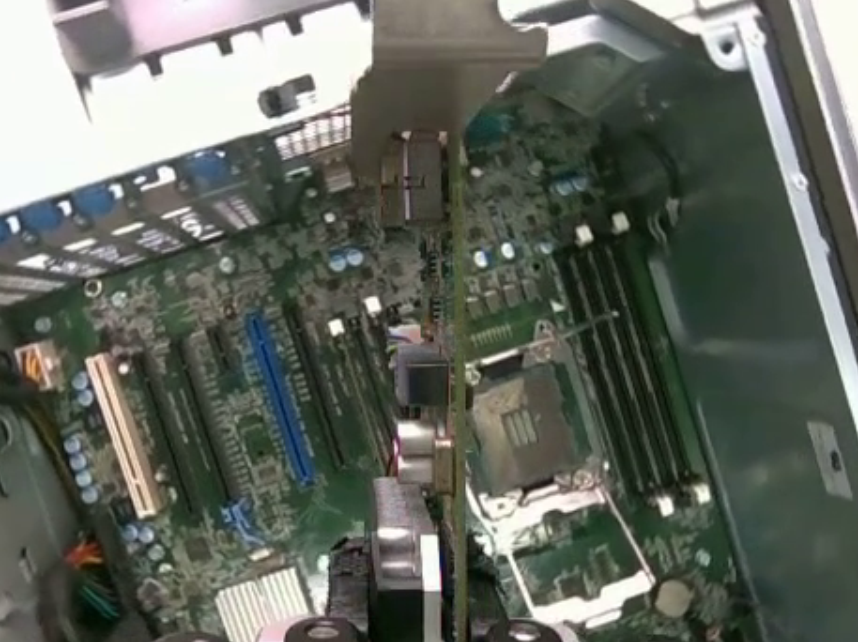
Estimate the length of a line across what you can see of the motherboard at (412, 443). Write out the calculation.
Physical size ≈ 30.5 cm
Opposite edges: (123, 549), (668, 351)
Size in the image = √((668 − 123)² + (549 − 351)²) = 580 px
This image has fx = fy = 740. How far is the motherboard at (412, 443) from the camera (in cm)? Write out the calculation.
Distance = focal length × physical size / size in the image = 740 × 30.5 / 580 = 38.9 cm
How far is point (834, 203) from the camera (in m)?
0.24
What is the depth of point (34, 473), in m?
0.36
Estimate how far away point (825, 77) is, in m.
0.41
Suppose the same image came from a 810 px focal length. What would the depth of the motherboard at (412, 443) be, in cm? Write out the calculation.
Distance = focal length × physical size / size in the image = 810 × 30.5 / 580 = 42.6 cm
